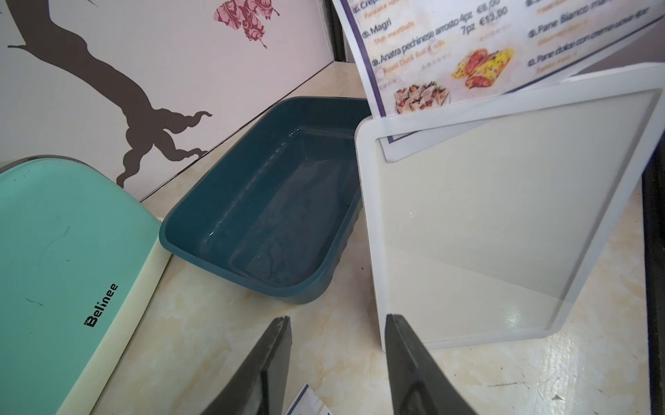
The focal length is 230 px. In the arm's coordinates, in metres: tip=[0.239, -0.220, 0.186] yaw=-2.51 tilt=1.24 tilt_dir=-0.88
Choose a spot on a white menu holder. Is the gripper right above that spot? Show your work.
White menu holder: at (493, 213)
Where the gripper would land: (370, 391)
Error right in the image ≈ 0.095 m
Error up in the image ≈ 0.064 m
Image right, in the arm's axes = (cos(yaw), sin(yaw)) = (cos(-2.51), sin(-2.51)) = (-0.807, -0.590)
Image up, in the arm's axes = (-sin(yaw), cos(yaw)) = (0.590, -0.807)
Move = error right * image right + error up * image up = 0.095 * (-0.807, -0.590) + 0.064 * (0.590, -0.807) = (-0.039, -0.108) m
New position = tip + move = (0.239, -0.220) + (-0.039, -0.108) = (0.200, -0.328) m
Length of the move = sqrt((-0.039)^2 + (-0.108)^2) = 0.115 m
Lined up (within 0.02 m)? 0.115 >= 0.02, so no
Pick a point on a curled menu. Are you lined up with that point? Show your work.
Curled menu: at (442, 52)
Where the gripper would land: (370, 391)
Error right in the image ≈ 0.065 m
Error up in the image ≈ 0.097 m
Image right, in the arm's axes = (cos(yaw), sin(yaw)) = (cos(-2.51), sin(-2.51)) = (-0.807, -0.590)
Image up, in the arm's axes = (-sin(yaw), cos(yaw)) = (0.590, -0.807)
Move = error right * image right + error up * image up = 0.065 * (-0.807, -0.590) + 0.097 * (0.590, -0.807) = (0.005, -0.117) m
New position = tip + move = (0.239, -0.220) + (0.005, -0.117) = (0.244, -0.337) m
Length of the move = sqrt(0.005^2 + (-0.117)^2) = 0.117 m
Lined up (within 0.02 m)? 0.117 >= 0.02, so no
